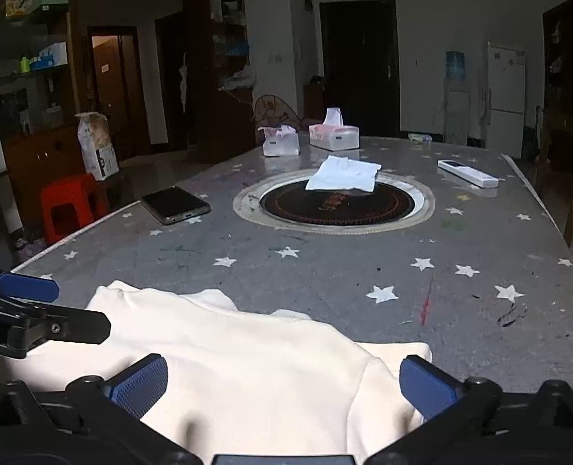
range to point (213, 91)	12.3 ft.
viewer distance to point (429, 54)	13.5 ft.
nearest to cam (point (202, 152)|point (354, 330))	Point (354, 330).
range point (354, 330) to point (143, 189)	11.2 ft.
viewer distance to point (143, 189)	10.9 ft.
farther one between point (119, 139) and point (569, 267)	Point (119, 139).
straight-line distance point (429, 54) to point (569, 267)	15.7 ft.
